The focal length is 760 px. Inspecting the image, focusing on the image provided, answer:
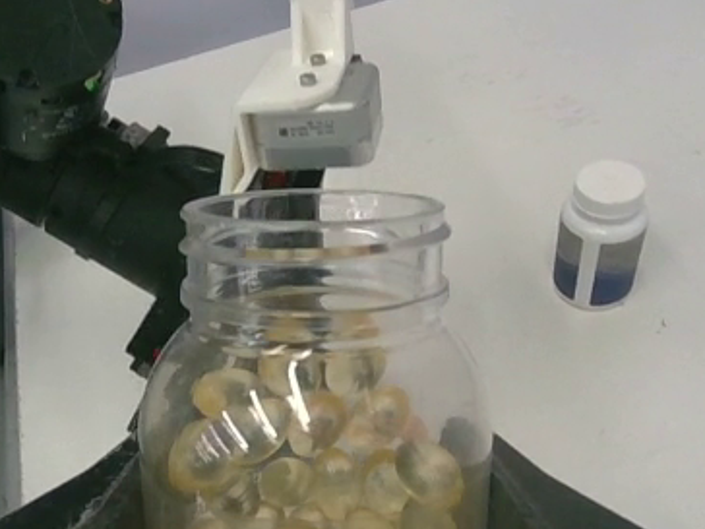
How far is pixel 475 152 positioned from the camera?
621mm

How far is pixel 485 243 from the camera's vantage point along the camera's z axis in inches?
21.49

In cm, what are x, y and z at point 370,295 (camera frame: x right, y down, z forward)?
(0.2, 0.4, 9.0)

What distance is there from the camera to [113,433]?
462 millimetres

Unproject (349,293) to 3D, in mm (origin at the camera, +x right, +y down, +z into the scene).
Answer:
(0, 4, 90)

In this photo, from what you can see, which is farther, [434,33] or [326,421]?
[434,33]

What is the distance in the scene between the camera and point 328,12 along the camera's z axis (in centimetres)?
26.0

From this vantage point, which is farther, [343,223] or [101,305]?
[101,305]

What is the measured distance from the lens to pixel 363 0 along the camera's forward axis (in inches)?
35.67

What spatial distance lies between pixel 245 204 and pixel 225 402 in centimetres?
2.8

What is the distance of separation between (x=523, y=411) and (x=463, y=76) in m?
0.361

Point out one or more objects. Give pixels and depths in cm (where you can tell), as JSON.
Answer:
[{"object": "uncapped clear bottle", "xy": [316, 508]}, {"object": "dark label", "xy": [614, 274], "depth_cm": 46.8}]

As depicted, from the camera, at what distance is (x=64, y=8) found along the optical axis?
0.235m

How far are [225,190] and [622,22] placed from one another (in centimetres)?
57.6

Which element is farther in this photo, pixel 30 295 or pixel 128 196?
pixel 30 295

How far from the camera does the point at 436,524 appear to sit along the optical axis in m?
0.092

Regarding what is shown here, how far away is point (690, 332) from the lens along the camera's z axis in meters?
0.471

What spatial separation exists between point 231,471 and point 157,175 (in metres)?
0.229
